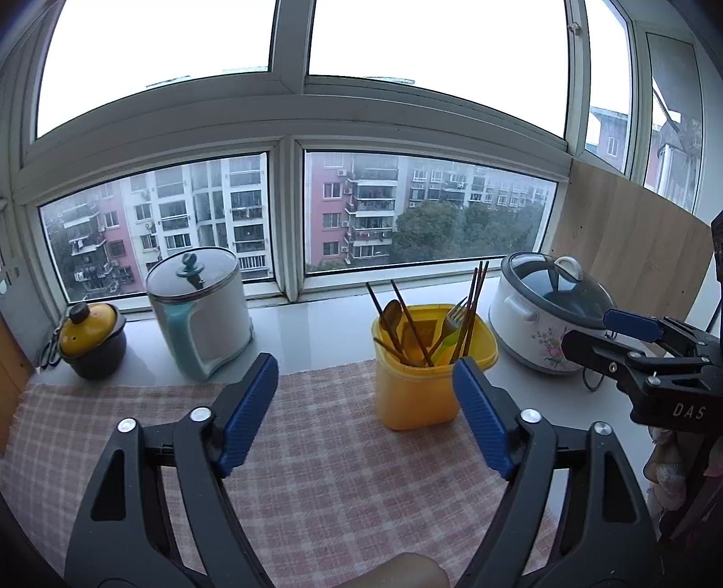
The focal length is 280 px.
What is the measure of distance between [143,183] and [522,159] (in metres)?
0.886

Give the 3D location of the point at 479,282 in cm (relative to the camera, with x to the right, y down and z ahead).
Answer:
(15.0, -0.4, 33.6)

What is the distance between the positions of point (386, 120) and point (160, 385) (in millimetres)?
613

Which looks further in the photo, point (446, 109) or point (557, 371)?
point (446, 109)

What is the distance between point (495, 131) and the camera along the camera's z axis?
52.1 cm

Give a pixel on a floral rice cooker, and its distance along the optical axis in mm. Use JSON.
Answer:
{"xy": [546, 316], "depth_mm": 378}

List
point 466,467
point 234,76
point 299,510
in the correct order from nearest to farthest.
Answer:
point 299,510 < point 466,467 < point 234,76

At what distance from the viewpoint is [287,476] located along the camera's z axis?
27.2cm

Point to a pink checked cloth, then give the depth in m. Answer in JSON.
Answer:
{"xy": [340, 475], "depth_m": 0.282}

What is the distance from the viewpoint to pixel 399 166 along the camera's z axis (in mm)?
579

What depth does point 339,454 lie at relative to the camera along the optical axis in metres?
0.308

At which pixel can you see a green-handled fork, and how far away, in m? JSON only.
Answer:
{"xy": [449, 323], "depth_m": 0.359}

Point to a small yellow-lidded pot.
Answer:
(93, 344)

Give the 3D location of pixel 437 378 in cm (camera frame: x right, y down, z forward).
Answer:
(7.7, 9.5, 26.8)

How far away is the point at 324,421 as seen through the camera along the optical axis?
0.351 m

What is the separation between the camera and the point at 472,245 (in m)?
0.771

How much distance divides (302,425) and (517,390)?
355 millimetres

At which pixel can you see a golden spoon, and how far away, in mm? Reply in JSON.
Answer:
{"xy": [389, 316], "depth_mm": 342}

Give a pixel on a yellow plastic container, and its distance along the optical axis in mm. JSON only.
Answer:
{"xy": [415, 397], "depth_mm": 289}

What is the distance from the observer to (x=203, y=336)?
35.4cm

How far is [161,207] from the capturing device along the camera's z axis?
0.451 metres

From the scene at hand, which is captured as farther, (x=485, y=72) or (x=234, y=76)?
(x=485, y=72)

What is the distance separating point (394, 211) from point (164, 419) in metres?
0.621
